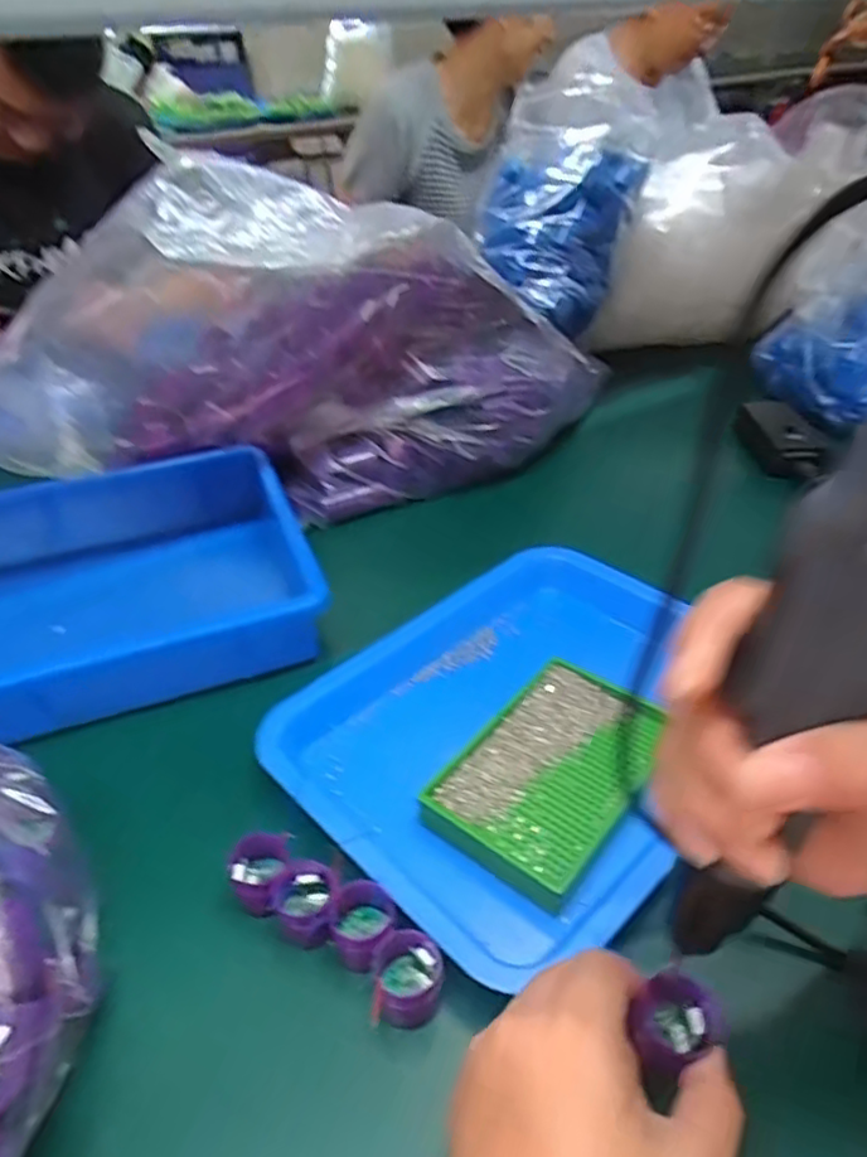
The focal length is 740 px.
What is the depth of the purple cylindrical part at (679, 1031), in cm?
28.7
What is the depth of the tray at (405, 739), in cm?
45.9
